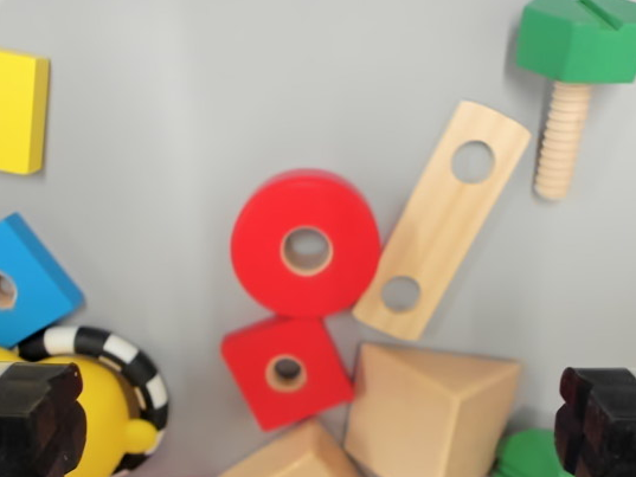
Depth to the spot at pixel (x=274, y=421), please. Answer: 21.2 cm.
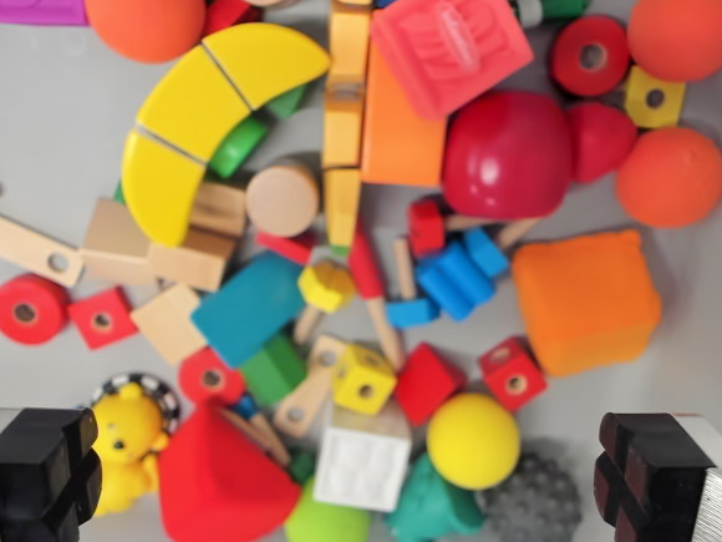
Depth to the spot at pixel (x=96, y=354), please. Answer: 45.0 cm.
